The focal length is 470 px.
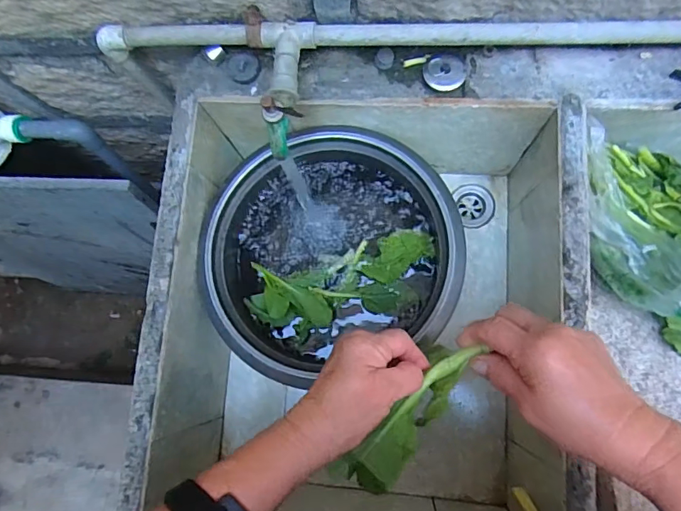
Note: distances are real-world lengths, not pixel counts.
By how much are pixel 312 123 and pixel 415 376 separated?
34.7 cm

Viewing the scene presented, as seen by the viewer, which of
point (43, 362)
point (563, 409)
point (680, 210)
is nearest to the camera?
point (563, 409)

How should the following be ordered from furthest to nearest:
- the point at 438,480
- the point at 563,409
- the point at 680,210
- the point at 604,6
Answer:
the point at 438,480 → the point at 680,210 → the point at 604,6 → the point at 563,409

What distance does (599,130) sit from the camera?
0.488 meters

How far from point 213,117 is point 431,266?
0.329 metres

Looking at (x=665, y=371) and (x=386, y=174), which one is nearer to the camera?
(x=665, y=371)

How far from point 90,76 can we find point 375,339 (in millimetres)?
573

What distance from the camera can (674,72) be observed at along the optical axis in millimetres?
494

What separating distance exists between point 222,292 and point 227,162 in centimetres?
18.9

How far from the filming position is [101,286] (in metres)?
1.378

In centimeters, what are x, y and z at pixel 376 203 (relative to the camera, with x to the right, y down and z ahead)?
(4.7, -6.7, 60.5)

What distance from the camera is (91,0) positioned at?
1.640ft

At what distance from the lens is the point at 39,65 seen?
25.10 inches

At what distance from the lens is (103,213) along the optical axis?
0.807 m

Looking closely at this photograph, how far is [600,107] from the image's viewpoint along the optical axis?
50.0 cm

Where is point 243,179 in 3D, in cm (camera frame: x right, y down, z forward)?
(-11.7, -9.2, 57.0)

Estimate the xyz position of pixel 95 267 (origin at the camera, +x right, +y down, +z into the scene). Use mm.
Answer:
(-621, 30, 1198)

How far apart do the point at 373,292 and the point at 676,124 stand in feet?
1.268

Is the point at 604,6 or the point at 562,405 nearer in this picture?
the point at 562,405

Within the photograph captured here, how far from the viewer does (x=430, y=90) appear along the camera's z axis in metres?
0.521

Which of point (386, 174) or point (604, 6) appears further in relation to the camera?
point (386, 174)

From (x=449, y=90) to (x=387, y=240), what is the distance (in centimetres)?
19.0

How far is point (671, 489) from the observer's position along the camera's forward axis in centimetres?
27.0
